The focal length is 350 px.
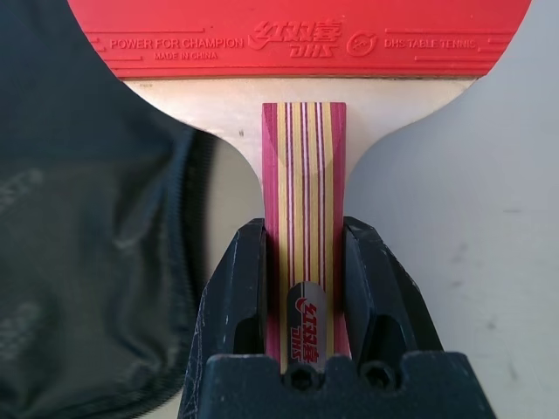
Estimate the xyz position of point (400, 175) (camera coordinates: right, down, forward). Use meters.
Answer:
(0.064, -0.017, 0.174)

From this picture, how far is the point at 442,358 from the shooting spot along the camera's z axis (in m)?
0.06

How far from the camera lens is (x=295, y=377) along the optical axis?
2.48 inches

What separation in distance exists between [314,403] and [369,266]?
0.04 metres

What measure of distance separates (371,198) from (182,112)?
103 mm

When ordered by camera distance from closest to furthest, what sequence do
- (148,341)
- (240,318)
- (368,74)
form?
(240,318) → (368,74) → (148,341)

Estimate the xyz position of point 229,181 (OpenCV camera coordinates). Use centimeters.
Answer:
(-2.2, -1.4, 16.5)

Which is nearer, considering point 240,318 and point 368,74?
point 240,318

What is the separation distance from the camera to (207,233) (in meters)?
0.16

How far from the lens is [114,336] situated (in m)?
0.15

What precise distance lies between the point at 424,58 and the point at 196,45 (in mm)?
68

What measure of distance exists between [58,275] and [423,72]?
16.7 cm

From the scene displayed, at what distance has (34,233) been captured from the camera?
0.511ft

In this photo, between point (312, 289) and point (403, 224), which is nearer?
point (312, 289)

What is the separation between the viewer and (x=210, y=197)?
16.2 centimetres

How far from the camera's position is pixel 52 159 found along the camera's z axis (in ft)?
0.53

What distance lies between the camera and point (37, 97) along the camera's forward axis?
6.48 inches

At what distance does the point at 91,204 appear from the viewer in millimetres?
158

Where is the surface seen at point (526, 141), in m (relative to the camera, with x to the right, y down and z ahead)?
(0.133, -0.036, 0.180)

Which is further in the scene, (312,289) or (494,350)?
(494,350)

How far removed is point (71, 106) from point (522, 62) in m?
0.24

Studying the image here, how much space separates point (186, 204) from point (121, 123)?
5.1 centimetres

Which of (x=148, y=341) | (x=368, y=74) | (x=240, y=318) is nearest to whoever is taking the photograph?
(x=240, y=318)
